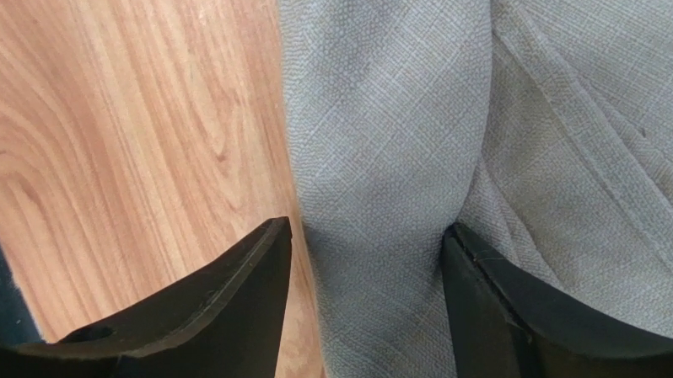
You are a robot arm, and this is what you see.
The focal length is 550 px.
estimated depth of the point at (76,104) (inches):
6.5
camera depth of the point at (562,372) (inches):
2.2
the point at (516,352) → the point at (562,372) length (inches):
0.7
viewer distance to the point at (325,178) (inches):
5.3
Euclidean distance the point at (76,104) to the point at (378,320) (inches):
4.3
